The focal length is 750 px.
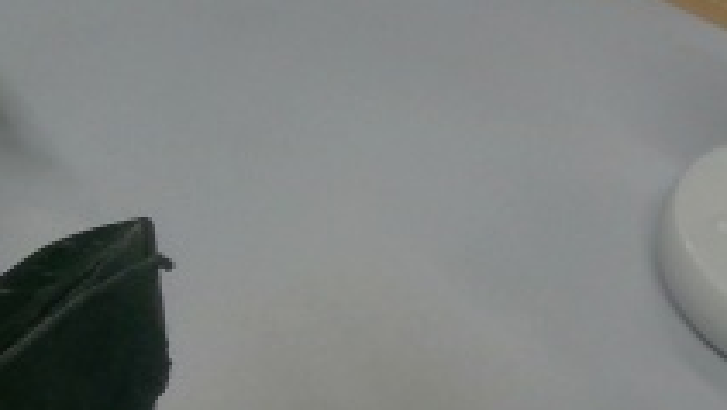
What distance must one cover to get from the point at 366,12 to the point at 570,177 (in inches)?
6.95

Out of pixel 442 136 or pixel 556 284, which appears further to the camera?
pixel 442 136

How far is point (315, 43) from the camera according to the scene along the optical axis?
1.369 ft

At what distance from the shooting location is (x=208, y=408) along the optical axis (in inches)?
9.80

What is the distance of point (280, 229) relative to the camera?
31.0 cm

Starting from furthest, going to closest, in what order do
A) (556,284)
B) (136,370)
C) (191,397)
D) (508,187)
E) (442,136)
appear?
(442,136), (508,187), (556,284), (191,397), (136,370)

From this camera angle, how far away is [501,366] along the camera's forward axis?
254mm

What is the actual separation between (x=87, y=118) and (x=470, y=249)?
195mm

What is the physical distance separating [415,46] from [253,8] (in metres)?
0.102

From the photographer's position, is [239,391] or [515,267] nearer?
[239,391]

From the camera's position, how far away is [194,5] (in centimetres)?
44.9

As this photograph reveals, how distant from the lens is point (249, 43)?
418 mm

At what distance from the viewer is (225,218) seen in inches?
12.43

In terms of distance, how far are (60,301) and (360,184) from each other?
0.867 feet

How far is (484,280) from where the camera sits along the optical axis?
11.17 inches

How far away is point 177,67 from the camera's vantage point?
15.81 inches

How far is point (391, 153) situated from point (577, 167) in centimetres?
8.5

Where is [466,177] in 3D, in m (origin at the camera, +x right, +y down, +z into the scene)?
(0.046, -0.012, 0.329)

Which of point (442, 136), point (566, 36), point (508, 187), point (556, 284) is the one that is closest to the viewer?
point (556, 284)

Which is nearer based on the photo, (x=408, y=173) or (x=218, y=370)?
(x=218, y=370)

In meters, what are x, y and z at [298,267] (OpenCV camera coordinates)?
(-0.024, 0.024, 0.293)

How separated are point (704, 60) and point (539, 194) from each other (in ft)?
0.507

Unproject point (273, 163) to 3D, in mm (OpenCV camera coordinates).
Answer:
(-39, -18, 341)
